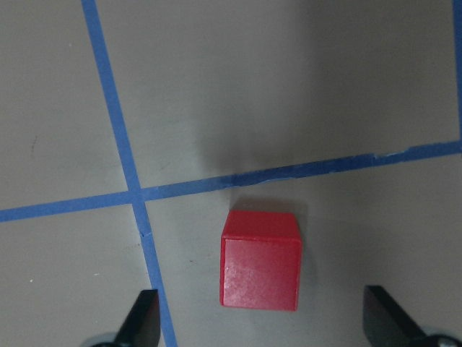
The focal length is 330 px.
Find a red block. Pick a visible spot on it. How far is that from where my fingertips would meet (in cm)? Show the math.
Where the fingertips would meet: at (258, 295), depth ≈ 16.0 cm
Red block: at (260, 262), depth ≈ 20.3 cm
Forward = object depth − fingertip depth = 20.3 − 16.0 = 4.3 cm
Right of the fingertips ≈ 0.5 cm
Down from the fingertips ≈ -0.5 cm
Total distance = √(forward² + right² + down²) = √(4.3² + 0.5² + (-0.5)²) = 4.4 cm
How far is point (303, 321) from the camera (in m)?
0.262
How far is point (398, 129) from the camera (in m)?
0.225
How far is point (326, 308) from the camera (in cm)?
25.9
